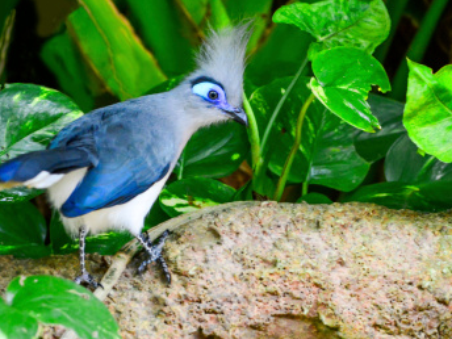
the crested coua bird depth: 32 inches.
